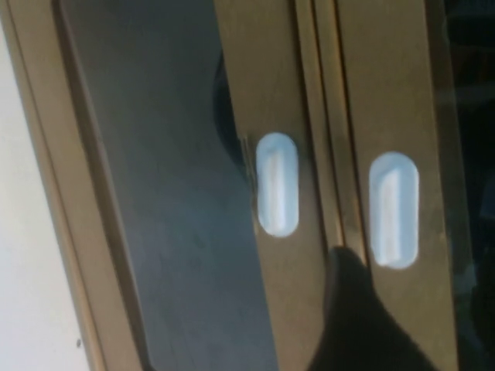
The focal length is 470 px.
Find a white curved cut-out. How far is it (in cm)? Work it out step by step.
Pixel: (394, 177)
Opposite edges: (394, 151), (394, 268)
Apparent size = 268 - 151 = 117 px
Physical size ≈ 3.9 cm
Distance = focal length · physical size / apparent size = 470 · 3.9 / 117 = 15.7 cm
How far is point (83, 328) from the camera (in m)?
0.246
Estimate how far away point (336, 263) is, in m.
0.104
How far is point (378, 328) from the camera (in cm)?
7.7
